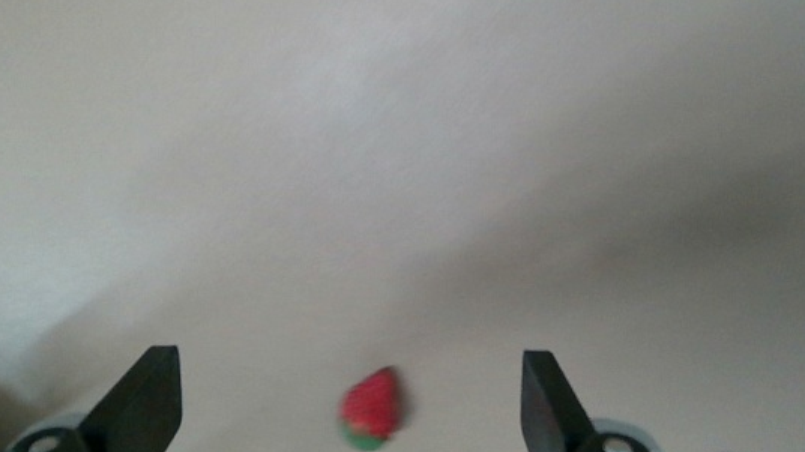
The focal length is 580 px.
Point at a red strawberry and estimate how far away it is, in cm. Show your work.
Position in the image: (371, 403)
Opposite edges: (370, 376), (370, 449)
Size in pixels = 449 - 376 = 73 px
Physical size ≈ 4.1 cm
Depth = focal length · physical size / size in pixels = 580 · 4.1 / 73 = 32.6 cm
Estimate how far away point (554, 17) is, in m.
0.27
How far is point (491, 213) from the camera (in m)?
0.29
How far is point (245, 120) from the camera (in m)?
0.32
